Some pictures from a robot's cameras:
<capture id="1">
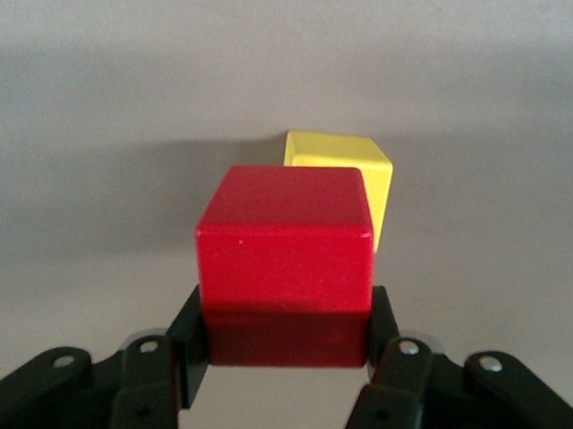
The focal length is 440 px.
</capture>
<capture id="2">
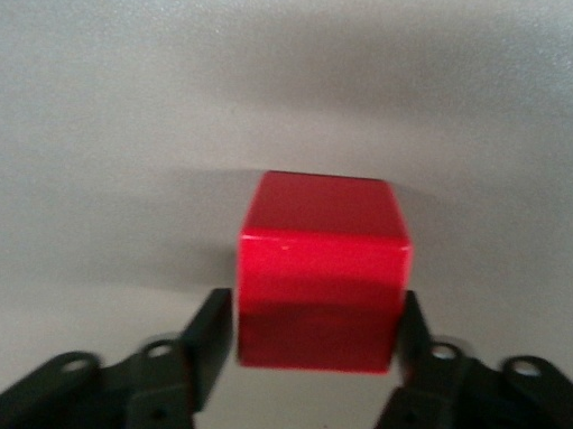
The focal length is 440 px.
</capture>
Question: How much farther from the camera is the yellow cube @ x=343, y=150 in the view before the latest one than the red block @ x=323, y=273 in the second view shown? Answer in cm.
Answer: 10.6 centimetres.

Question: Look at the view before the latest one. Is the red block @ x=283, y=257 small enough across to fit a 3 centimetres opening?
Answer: No.

